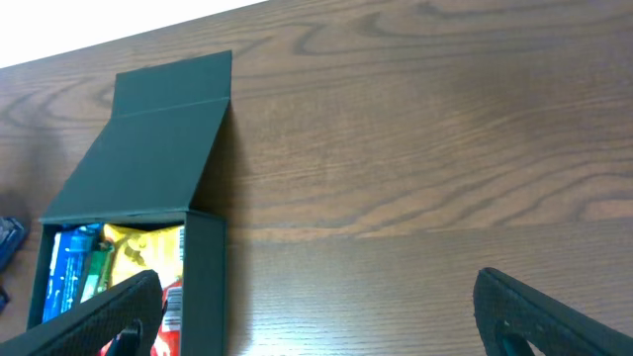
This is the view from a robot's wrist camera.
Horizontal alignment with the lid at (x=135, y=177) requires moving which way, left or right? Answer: left
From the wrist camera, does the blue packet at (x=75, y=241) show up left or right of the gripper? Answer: left
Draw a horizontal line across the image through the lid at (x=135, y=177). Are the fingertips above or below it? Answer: below
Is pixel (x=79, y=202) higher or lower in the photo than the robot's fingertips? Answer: higher
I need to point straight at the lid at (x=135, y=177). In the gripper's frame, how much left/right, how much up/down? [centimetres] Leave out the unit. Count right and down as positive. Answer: [-21.2, 8.6]
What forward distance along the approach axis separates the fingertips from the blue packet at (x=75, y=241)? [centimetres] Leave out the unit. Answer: 22.6
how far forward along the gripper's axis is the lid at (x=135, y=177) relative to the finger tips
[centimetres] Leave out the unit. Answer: 26.8
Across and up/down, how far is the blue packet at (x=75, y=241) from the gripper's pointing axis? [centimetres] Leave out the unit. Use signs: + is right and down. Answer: [-27.4, 14.8]
